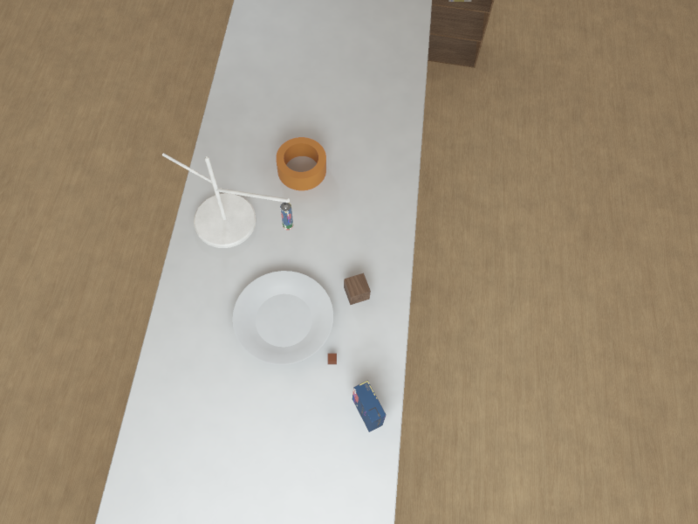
Q1. I need to know: is the box at <368, 406> over 0.57 meters from the camera? (yes/no)
A1. yes

Q2. Of the two, the spot at <357, 46> and the plate at <283, 318>, which one is farther back?
A2. The spot at <357, 46>, it's more distant.

Q3. Estimate the distance between the camera and the spot at <334, 356>. A rough figure will do.
A3. Depth: 1.2 meters.

Q4. Please compute the straight-line distance between the battery at <286, 216> and the plate at <283, 318>. A rough figure will do.
A4. Best guess: 0.2 meters.

Q5. Is the battery at <286, 216> nearer than 2.8 meters to the camera or not? (yes/no)
A5. yes

Q6. Depth of the spot at <157, 428> from the viewer? A rough figure will do.
A6. The camera is 1.2 meters from the spot at <157, 428>.

Q7. Camera distance of the spot at <409, 427>? A rough figure will do.
A7. It's about 1.9 meters away.

